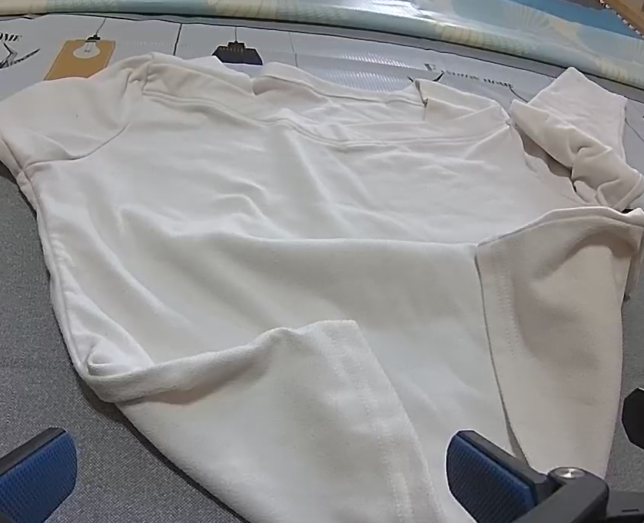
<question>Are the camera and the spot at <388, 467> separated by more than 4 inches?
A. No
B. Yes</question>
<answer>B</answer>
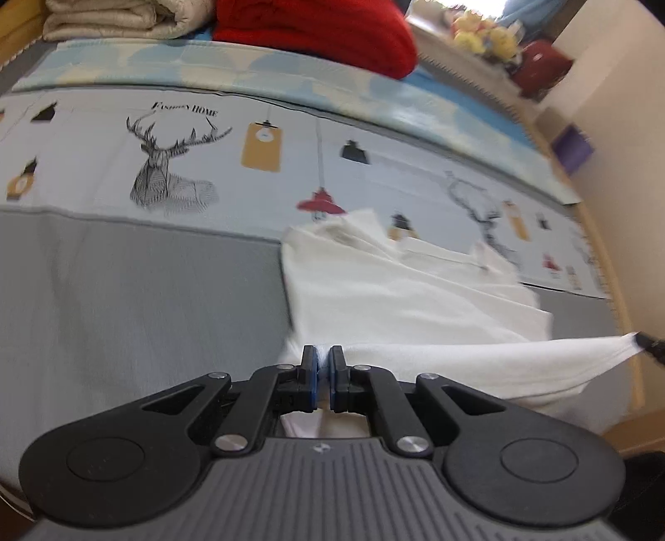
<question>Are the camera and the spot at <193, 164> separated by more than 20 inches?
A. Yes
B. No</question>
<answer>B</answer>
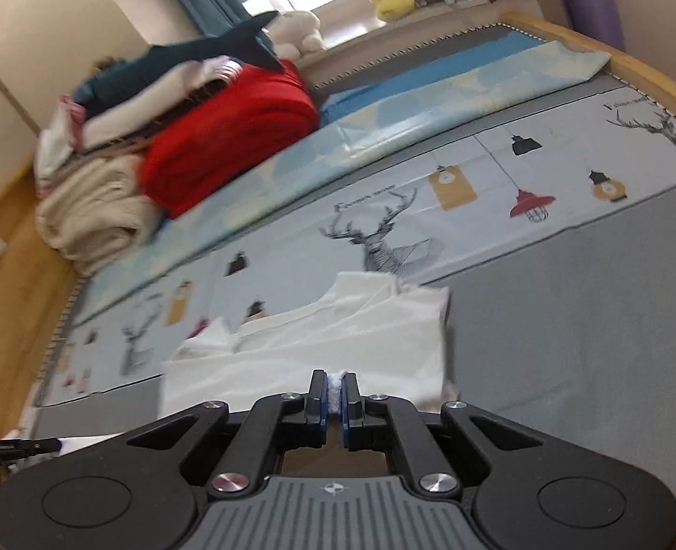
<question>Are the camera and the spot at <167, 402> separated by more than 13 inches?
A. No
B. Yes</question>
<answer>B</answer>
